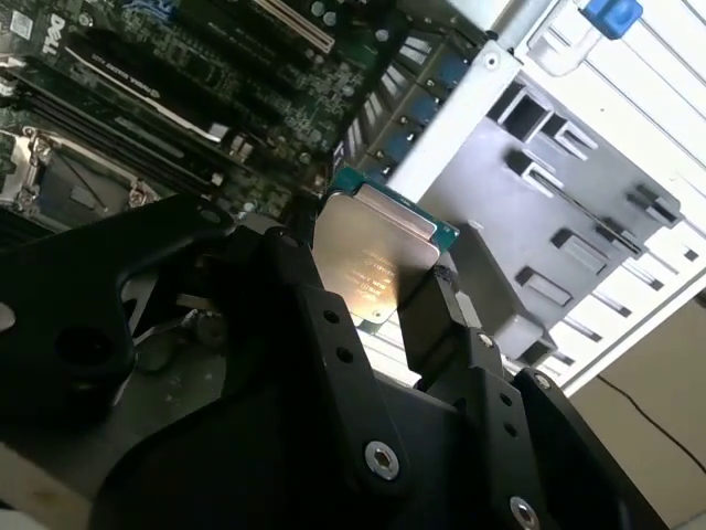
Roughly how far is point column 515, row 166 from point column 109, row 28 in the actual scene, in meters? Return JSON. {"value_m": 0.308}
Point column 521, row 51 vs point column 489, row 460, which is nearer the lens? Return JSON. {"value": "point column 489, row 460"}
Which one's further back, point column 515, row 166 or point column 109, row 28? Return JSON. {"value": "point column 515, row 166"}
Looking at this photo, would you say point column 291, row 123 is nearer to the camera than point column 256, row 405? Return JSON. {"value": false}
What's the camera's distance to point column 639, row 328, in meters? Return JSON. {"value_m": 0.462}
